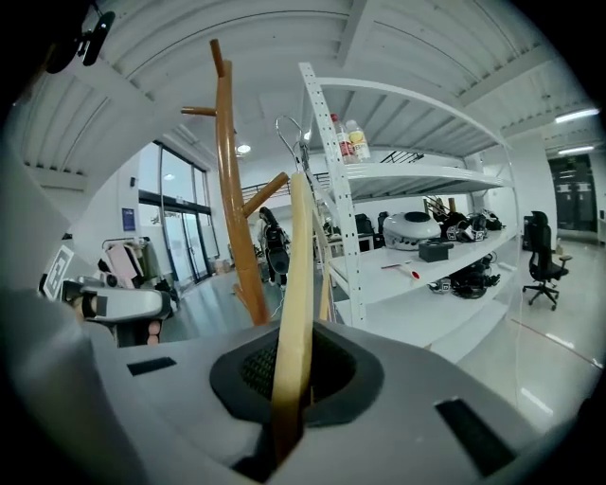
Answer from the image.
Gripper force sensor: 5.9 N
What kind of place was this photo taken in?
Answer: An indoor workshop or office
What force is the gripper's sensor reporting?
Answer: 5.9 N
What is the direct line distance between pixel (242,274) and pixel (361,310)? Answer in millimetres.
Answer: roughly 436 millimeters
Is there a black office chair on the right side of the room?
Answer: Yes, a black office chair stands on the right.
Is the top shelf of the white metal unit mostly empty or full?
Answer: Empty
